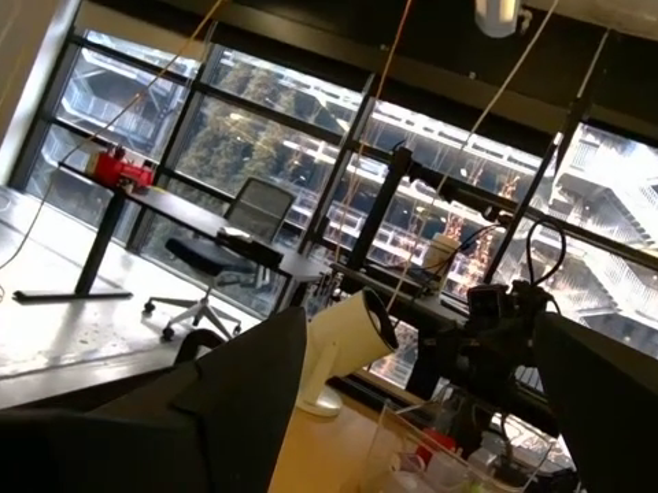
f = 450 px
Estimate the distance from the camera to the spot at pixel (362, 380). (in meters) Number only.
0.81
The spot at pixel (539, 97) is how far from the spot at pixel (96, 440) (meters)? Number only.
3.70
If you stretched a string from the spot at pixel (512, 327) straight to the spot at pixel (202, 37), how long would it be (meters)? Number only.
4.32
The spot at pixel (102, 347) is how far from the camera (meters)? Number only.
2.40
What depth would a depth sensor at the camera report for the spot at pixel (202, 37) (meters)? Number only.
4.13
For this image, determine the depth of the spot at pixel (512, 327). (in meters) Number only.
0.55
Work out how far the spot at pixel (150, 296) is from the camera's viewpoint. (in meters) Number only.
3.32
